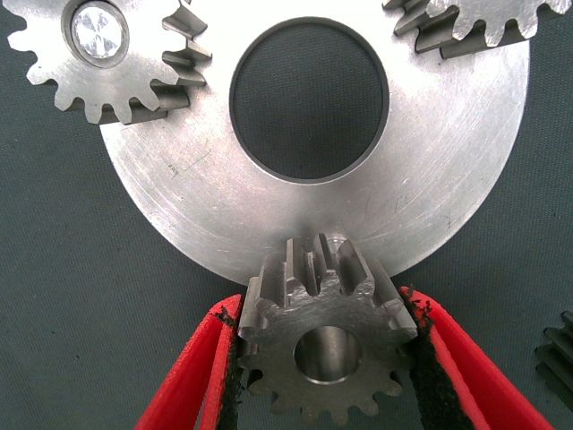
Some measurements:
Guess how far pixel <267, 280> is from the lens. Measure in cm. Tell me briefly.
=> 8.1cm, roughly.
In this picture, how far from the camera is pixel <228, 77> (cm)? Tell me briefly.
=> Somewhere near 10.6cm.
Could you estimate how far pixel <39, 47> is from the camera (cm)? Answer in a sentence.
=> I'd say 8.0cm.
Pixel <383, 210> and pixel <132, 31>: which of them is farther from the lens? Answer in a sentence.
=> I think pixel <383, 210>.
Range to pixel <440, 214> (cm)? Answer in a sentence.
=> It's about 12.1cm away.
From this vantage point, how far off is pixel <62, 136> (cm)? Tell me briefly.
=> Roughly 11.9cm from the viewpoint.
